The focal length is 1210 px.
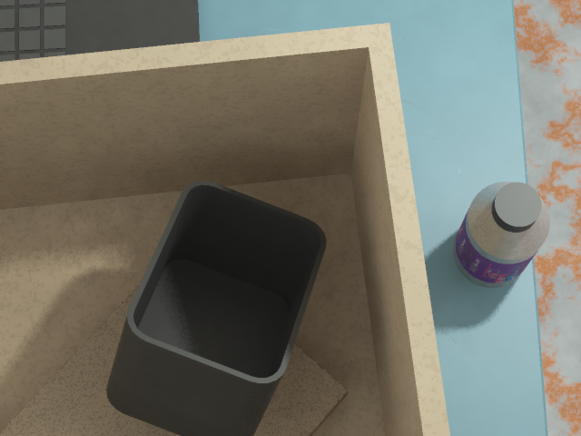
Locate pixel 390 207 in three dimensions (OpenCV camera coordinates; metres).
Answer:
(0.055, -0.006, 0.661)

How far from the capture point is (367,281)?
0.853 meters

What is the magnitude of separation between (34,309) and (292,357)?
0.624 ft

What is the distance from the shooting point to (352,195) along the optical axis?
890 mm

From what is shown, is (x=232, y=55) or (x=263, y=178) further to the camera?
(x=263, y=178)

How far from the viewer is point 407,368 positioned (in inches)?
26.13

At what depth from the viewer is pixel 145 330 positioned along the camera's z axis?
79.7 cm

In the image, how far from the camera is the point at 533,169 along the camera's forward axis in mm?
1596

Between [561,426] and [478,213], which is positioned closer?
[478,213]

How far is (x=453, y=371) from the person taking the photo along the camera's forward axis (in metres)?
0.854

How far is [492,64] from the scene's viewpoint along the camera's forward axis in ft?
3.031

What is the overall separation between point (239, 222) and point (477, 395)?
0.211 m

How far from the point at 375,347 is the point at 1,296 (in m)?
0.269

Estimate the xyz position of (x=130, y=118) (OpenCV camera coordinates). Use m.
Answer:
(-0.099, -0.061, 0.749)

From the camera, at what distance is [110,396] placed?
0.757 m

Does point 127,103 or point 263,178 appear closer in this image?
point 127,103

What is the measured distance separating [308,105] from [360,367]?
20.2 cm
